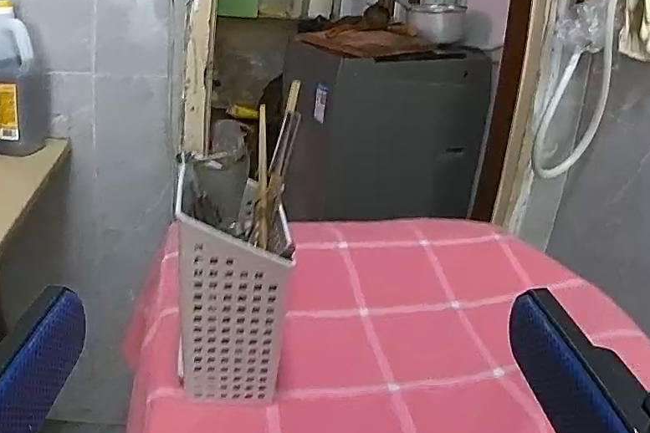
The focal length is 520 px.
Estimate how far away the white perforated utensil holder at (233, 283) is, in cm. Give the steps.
Actual size ≈ 7.1 cm
Edges: (180, 283), (289, 280)
Apparent size = √((289 − 180)² + (283 − 280)²) = 109 px
Depth = focal length × actual size / apparent size = 520 × 7.1 / 109 = 33.9 cm
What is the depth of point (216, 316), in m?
0.331
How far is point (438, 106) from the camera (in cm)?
143.0
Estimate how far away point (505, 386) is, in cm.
39.4
